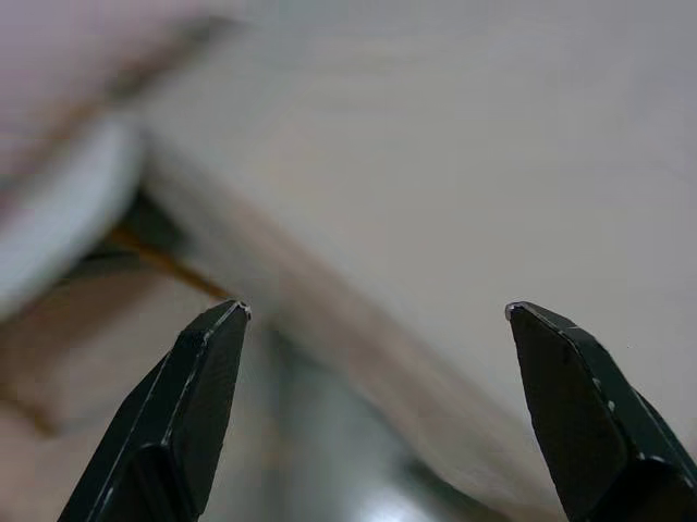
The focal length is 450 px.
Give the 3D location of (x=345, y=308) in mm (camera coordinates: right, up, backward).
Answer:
(-5, -41, -377)

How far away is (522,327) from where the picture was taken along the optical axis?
10.6cm

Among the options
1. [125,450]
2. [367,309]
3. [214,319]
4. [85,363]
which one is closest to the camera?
[125,450]

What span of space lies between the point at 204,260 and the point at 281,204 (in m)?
0.480

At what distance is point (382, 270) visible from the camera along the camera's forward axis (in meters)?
0.346

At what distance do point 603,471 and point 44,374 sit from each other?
99.7 cm

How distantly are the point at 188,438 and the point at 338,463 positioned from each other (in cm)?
82.9

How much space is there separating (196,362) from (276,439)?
0.835 meters

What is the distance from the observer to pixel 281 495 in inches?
31.73

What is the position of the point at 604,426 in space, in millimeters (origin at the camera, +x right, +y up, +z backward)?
(41, -27, -71)

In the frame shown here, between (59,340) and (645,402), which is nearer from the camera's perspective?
(645,402)

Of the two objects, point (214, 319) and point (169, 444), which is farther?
point (214, 319)

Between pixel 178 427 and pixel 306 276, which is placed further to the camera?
pixel 306 276

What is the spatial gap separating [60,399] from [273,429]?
0.396 m

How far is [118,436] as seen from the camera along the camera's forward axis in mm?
67

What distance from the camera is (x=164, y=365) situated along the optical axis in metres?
0.078

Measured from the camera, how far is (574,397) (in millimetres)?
80

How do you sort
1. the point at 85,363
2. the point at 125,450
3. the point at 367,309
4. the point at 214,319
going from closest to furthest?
the point at 125,450 < the point at 214,319 < the point at 367,309 < the point at 85,363

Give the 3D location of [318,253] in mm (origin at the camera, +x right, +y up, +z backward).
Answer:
(-28, 5, -375)

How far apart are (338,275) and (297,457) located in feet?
1.948

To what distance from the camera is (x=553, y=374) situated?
0.289ft

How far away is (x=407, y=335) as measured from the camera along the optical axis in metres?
0.342

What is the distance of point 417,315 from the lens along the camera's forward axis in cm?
33.4
